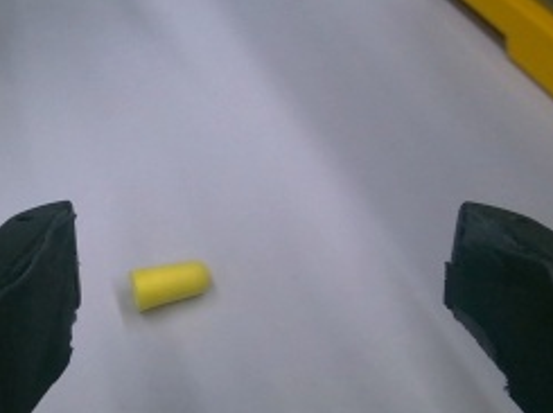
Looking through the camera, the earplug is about fifteen centimetres away.
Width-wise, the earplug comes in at one centimetre.
